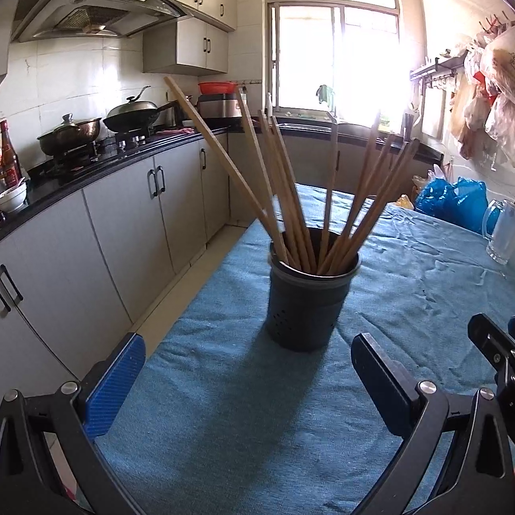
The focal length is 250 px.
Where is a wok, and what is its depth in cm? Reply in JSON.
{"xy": [131, 113], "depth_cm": 92.2}
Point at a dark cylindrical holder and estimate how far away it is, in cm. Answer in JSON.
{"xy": [309, 304], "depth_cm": 19.3}
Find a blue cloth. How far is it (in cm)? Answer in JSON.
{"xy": [235, 416], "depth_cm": 17.9}
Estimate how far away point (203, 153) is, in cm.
130.1
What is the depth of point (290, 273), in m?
0.184
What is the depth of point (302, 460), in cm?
14.5
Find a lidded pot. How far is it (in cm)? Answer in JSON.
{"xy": [68, 135], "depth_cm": 64.7}
